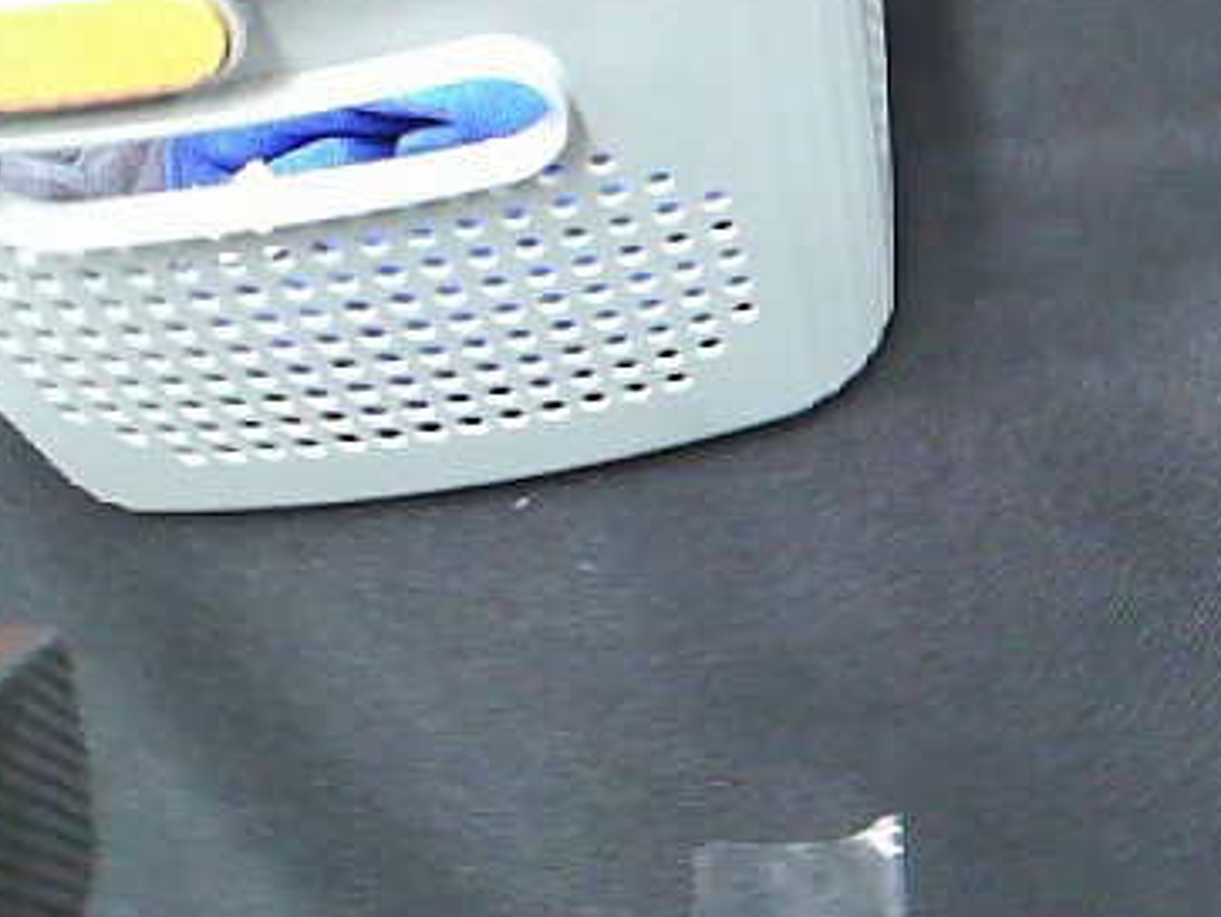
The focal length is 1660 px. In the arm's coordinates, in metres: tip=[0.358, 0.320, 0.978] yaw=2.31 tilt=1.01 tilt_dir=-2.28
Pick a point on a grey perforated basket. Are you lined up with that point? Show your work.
Grey perforated basket: pixel (649, 278)
Where the gripper would land if it went straight down: below the image
Offset right in the image ≈ -0.051 m
Offset up in the image ≈ 0.180 m
Image right, in the arm's axes = (cos(yaw), sin(yaw)) = (cos(2.31), sin(2.31)) = (-0.674, 0.739)
Image up, in the arm's axes = (-sin(yaw), cos(yaw)) = (-0.739, -0.674)
Move = offset right × image right + offset up × image up = -0.051 × (-0.674, 0.739) + 0.180 × (-0.739, -0.674) = (-0.099, -0.159) m
New position = tip + move = (0.358, 0.320) + (-0.099, -0.159) = (0.259, 0.161) m
Length of the move = √((-0.099)² + (-0.159)²) = 0.187 m
Lined up (within 0.02 m)? 0.187 ≥ 0.02, so no
